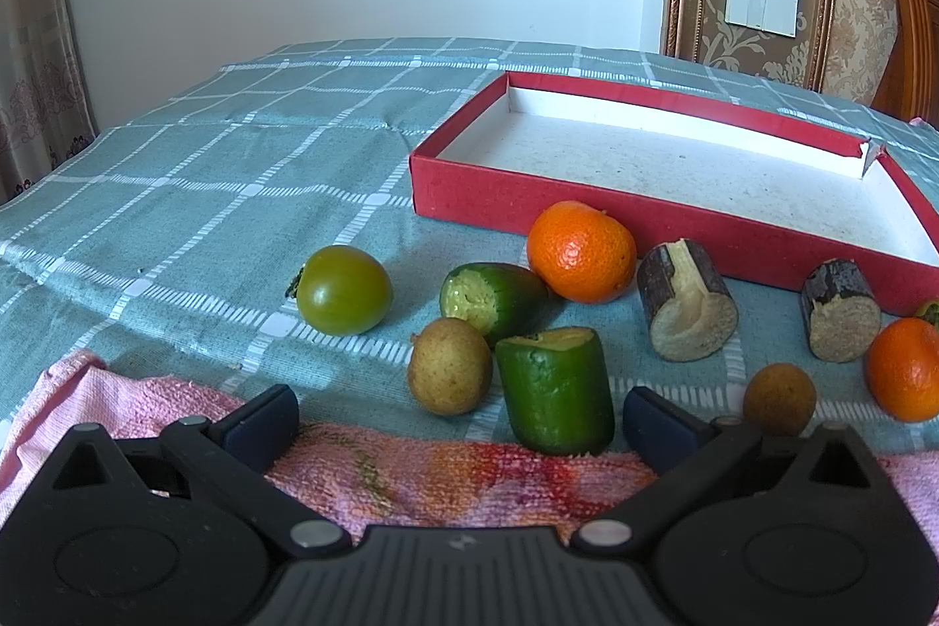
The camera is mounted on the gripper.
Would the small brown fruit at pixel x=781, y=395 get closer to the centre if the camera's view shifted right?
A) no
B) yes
B
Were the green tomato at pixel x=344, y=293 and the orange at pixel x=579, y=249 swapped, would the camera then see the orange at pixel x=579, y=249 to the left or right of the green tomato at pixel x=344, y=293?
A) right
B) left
B
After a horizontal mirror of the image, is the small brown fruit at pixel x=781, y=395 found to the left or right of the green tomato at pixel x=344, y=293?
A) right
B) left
B
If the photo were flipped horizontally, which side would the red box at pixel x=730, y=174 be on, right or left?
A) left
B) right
A
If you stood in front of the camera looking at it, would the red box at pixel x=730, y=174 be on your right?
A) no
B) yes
A
